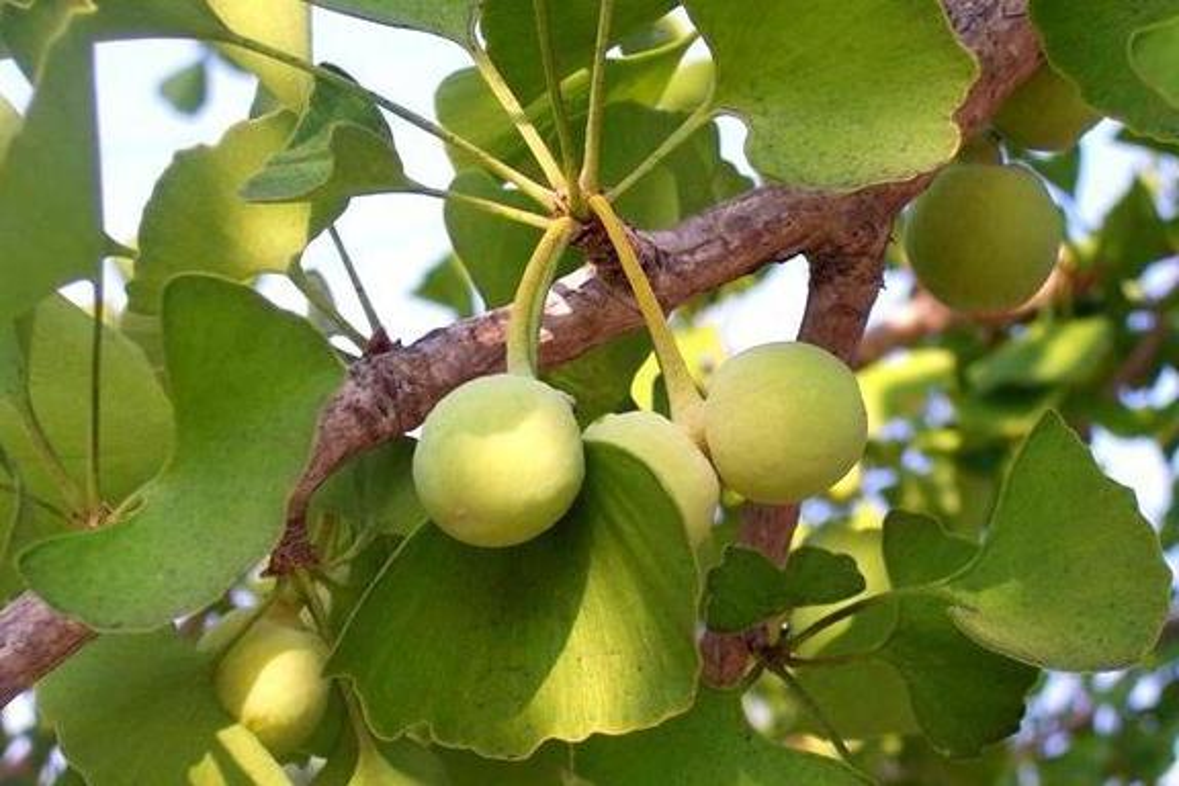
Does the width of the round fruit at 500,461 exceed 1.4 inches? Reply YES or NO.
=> NO
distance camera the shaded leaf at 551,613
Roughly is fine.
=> approx. 17 inches
